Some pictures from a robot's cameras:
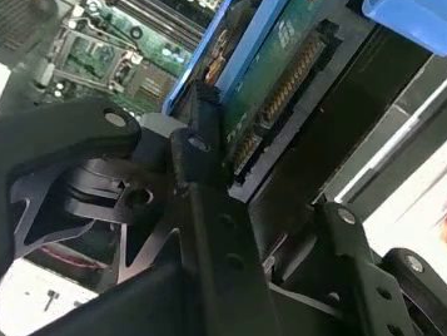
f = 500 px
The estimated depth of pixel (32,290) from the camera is 0.630 m.
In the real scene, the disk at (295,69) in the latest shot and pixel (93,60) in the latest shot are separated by 0.378 m, point to point.
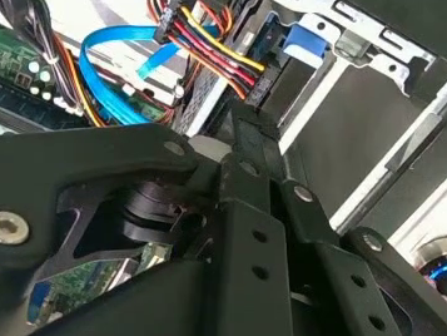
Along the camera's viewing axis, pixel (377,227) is 0.232 m out.
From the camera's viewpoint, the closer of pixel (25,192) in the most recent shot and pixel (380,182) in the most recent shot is pixel (25,192) in the most recent shot.
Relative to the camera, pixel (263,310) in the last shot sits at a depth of 0.074 m.
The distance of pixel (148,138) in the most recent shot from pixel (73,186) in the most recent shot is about 0.028 m.
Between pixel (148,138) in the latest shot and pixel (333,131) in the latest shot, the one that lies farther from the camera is pixel (333,131) in the latest shot.
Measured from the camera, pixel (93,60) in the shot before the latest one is 0.459 m away.
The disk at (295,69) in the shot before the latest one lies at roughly 0.116 m from the camera.
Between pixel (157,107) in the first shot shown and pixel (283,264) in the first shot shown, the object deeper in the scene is pixel (157,107) in the first shot shown.
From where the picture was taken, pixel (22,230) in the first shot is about 0.095 m away.
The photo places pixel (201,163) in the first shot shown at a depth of 0.112 m.
